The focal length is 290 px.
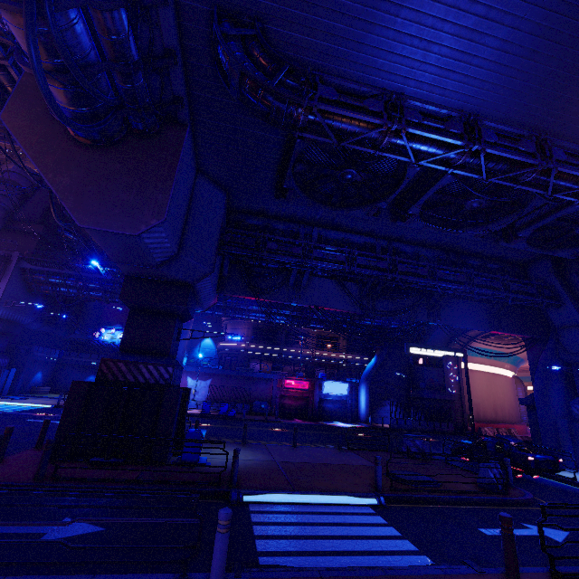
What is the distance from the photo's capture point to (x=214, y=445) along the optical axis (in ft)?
49.3

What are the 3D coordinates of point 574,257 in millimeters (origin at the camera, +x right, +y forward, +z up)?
(16191, 16422, 1822)

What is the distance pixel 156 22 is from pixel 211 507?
13551 mm

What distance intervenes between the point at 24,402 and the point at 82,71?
1187 inches

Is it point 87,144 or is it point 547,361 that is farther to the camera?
point 547,361

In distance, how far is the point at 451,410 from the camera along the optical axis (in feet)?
113

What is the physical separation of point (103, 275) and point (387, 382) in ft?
115

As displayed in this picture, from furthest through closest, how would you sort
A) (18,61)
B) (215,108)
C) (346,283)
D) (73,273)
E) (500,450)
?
1. (73,273)
2. (346,283)
3. (500,450)
4. (215,108)
5. (18,61)

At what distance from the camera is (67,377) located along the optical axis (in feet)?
122

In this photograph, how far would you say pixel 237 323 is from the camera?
43.9m

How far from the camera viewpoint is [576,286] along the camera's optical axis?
17.8m

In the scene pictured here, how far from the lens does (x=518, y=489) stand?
11805 mm

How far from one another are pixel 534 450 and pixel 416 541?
11260 mm

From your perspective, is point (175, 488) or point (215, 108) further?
point (215, 108)

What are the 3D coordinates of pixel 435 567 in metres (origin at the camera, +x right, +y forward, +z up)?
(2.88, 5.71, -5.48)

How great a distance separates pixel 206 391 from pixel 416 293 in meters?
26.2

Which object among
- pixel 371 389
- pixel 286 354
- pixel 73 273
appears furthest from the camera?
pixel 286 354

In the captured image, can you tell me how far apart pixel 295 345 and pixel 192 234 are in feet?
109

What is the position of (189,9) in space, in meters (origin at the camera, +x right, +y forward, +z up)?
(-2.75, 7.97, 7.71)

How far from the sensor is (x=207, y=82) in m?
9.88

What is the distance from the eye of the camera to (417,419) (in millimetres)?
34906

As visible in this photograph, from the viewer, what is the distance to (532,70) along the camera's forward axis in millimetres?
8672

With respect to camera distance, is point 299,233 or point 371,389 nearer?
point 299,233
